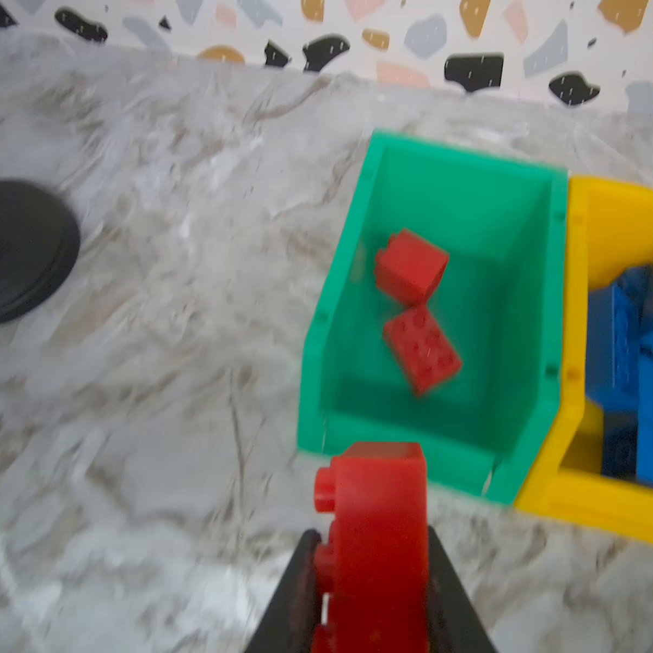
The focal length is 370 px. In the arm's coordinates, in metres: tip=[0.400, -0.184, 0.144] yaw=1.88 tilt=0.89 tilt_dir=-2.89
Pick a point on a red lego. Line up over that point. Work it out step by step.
Red lego: pixel (377, 526)
Where the gripper would land: (367, 546)
Offset right in the picture ~ 0.001 m
Offset up in the picture ~ 0.005 m
Picture right, in the arm's axes = (cos(yaw), sin(yaw)) = (cos(1.88), sin(1.88)) = (-0.304, 0.953)
Picture up, in the arm's axes = (-sin(yaw), cos(yaw)) = (-0.953, -0.304)
Move = offset right * picture right + offset up * picture up = 0.001 * (-0.304, 0.953) + 0.005 * (-0.953, -0.304) = (-0.005, -0.001) m
Target = tip + move = (0.400, -0.184) + (-0.005, -0.001) = (0.395, -0.185) m
Length of the move = sqrt((-0.005)**2 + (-0.001)**2) = 0.005 m
Already lined up (within 0.02 m)? 0.005 < 0.02, so yes
